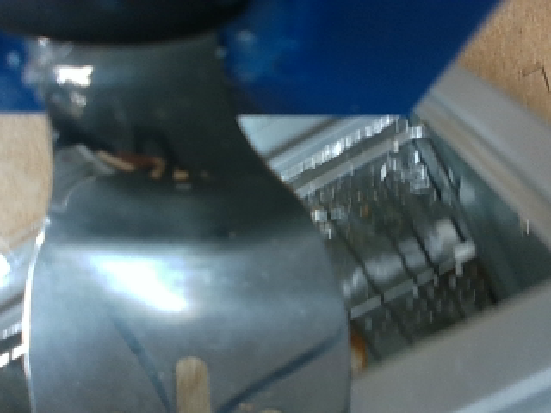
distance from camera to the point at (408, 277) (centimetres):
31.3
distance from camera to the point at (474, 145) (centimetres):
19.1
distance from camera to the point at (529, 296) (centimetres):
14.5
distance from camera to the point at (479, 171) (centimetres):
18.7
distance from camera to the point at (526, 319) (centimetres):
14.1
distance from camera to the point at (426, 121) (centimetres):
22.5
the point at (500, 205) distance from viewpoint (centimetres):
18.4
